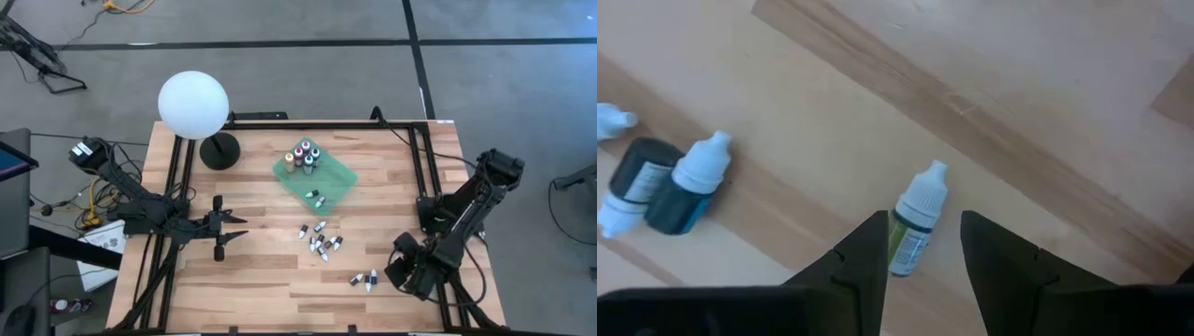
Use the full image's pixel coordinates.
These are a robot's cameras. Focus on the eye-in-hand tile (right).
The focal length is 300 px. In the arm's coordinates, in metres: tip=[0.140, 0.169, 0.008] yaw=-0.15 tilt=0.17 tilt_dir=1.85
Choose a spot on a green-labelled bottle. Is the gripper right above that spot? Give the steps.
Green-labelled bottle: at (914, 224)
Spot straight below the gripper: (924, 211)
Offset right in the picture ≈ -0.004 m
Offset up in the picture ≈ -0.006 m
Picture right, in the arm's axes = (cos(yaw), sin(yaw)) = (cos(-0.15), sin(-0.15)) = (0.989, -0.149)
Picture up, in the arm's axes = (-sin(yaw), cos(yaw)) = (0.149, 0.989)
Move = offset right * picture right + offset up * picture up = -0.004 * (0.989, -0.149) + (-0.006) * (0.149, 0.989) = (-0.005, -0.005) m
Goal = tip + move = (0.140, 0.169) + (-0.005, -0.005) = (0.135, 0.164) m
Distance to move = sqrt((-0.005)^2 + (-0.005)^2) = 0.007 m
Lined up (within 0.02 m)? 0.007 < 0.02, so yes
